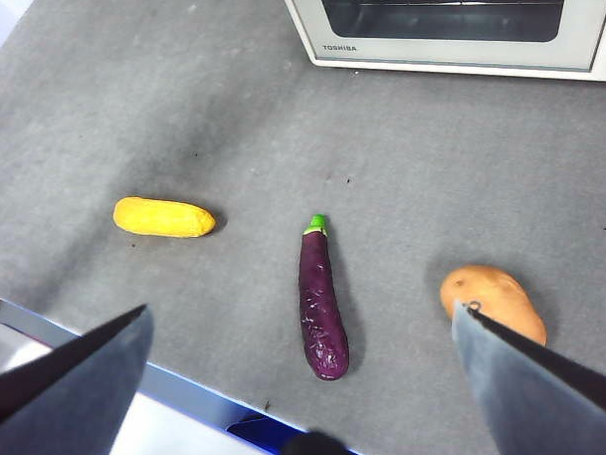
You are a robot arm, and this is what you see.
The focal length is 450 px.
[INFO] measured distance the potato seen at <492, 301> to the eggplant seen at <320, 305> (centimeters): 15
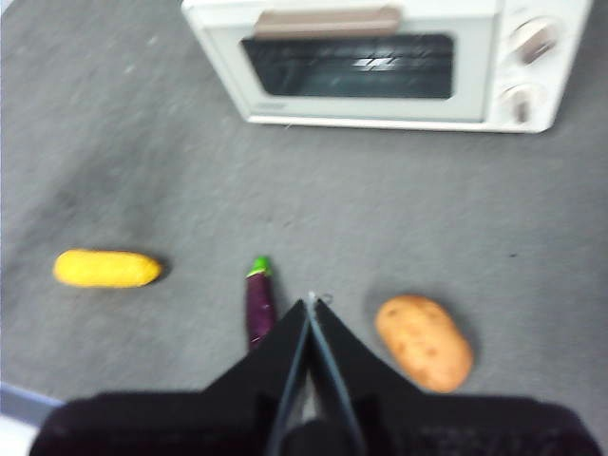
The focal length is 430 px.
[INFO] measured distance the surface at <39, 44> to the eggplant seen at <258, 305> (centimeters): 73
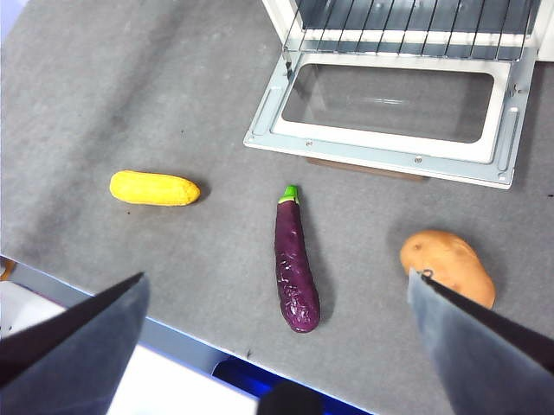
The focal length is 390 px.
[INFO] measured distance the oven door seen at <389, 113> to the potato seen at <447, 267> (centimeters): 22
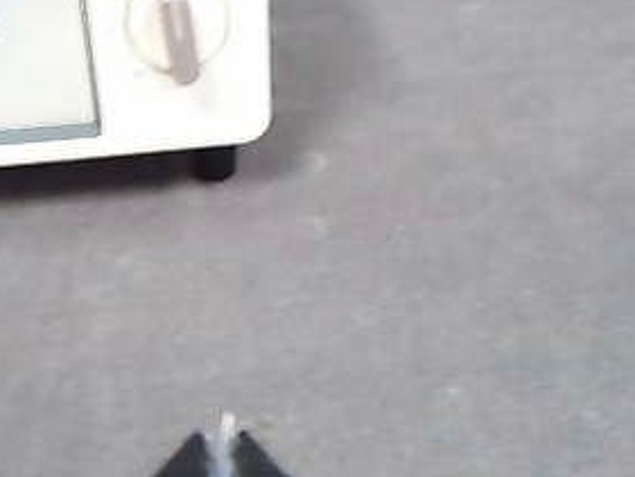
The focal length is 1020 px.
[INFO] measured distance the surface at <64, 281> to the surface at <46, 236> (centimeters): 3
